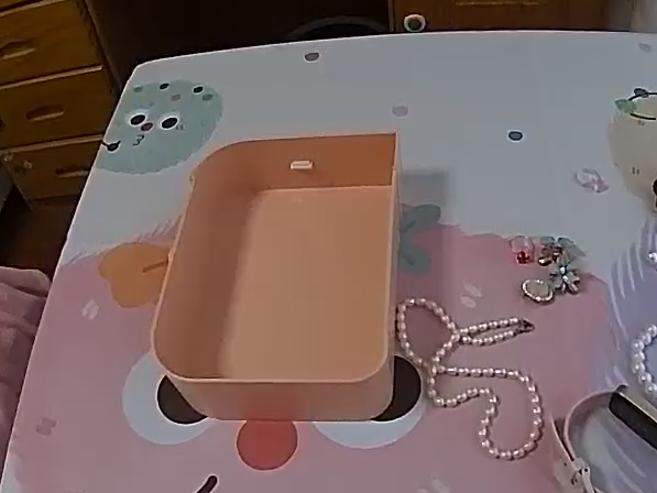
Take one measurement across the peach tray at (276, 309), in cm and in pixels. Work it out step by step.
Actual span ≈ 13.5 cm
Edges: (165, 276), (393, 276)
Span in the image = 393 - 165 = 228 px
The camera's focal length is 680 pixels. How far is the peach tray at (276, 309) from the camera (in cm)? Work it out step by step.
Depth = focal length * actual span / span in the image = 680 * 13.5 / 228 = 40.3 cm
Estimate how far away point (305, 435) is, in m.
0.36
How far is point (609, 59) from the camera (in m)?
0.53
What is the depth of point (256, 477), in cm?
34.5
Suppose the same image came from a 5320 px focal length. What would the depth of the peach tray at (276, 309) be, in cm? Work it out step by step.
Depth = focal length * actual span / span in the image = 5320 * 13.5 / 228 = 315.0 cm
